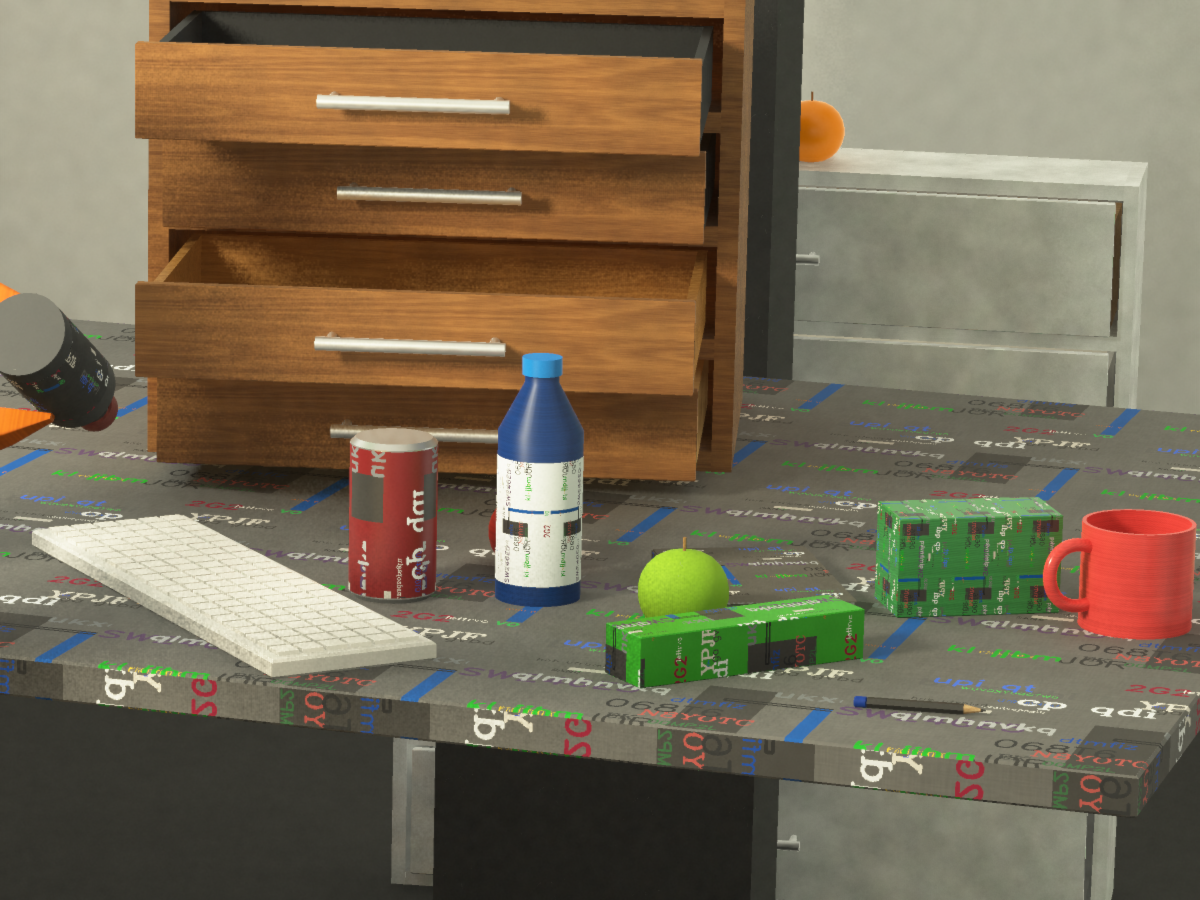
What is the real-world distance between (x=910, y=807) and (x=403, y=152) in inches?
65.31

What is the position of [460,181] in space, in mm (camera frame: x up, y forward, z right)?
(219, 3984, -114)

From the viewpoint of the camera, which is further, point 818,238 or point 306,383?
point 818,238

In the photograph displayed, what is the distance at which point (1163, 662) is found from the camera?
3.538 meters

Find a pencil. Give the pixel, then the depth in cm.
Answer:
[914, 705], 338.7 cm

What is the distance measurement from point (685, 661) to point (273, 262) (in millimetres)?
857

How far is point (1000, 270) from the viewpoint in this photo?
5.284 metres

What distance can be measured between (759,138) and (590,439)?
42.27 inches

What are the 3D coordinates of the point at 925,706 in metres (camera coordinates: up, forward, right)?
(-0.178, 3.386, 0.226)

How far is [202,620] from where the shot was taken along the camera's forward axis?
3536 mm

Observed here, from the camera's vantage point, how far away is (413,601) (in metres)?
3.658

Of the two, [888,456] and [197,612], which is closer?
[197,612]

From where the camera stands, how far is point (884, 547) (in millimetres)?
3675

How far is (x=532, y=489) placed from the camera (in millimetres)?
3635

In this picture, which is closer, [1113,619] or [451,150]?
[1113,619]

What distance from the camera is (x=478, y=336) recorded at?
3.861m

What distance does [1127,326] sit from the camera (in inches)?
208.08

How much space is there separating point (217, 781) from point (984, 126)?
1.307 metres
